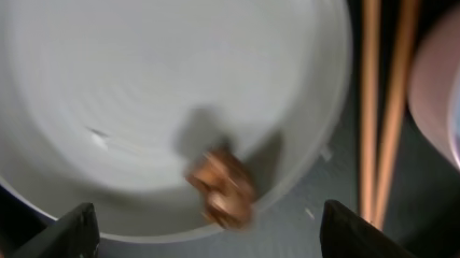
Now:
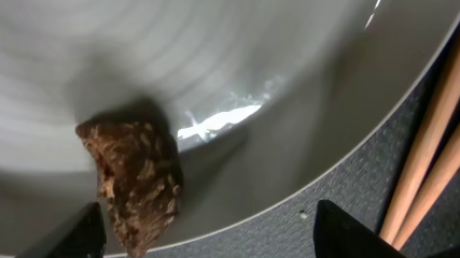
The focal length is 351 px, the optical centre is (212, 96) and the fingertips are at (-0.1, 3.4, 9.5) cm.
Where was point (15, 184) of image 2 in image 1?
[143, 200]
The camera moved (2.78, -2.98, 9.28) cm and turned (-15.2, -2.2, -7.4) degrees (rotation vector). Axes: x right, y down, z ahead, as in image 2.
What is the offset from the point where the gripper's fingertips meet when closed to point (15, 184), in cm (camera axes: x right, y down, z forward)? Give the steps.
In image 1: (143, 200)
Lens distortion: small
With the camera's turn undone = (143, 200) rotated by (15.2, 2.2, 7.4) degrees = (153, 96)
Parallax in x = 153 - 15 = 138 px
Pixels from centre = 153 - 212 = -59 px
Depth = (focal length * move right - pixels from centre * move ahead) / parallax = (351 * 2.78 - (-59) * 9.28) / 138 = (975.78 - (-547.52)) / 138 = 1523.3 / 138 = 11.0 cm
Right of the camera = (x - centre x) * depth / focal length = (15 - 212) * 11.0 / 351 = -6.2 cm
Down from the camera = (y - centre y) * depth / focal length = (184 - 96) * 11.0 / 351 = 2.8 cm
From the fingertips = (right, down, depth) - fingertips = (-6.2, 2.8, 11.0) - (-0.1, 3.4, 9.5) = (-6.1, -0.6, 1.5) cm
Between the fingers? no
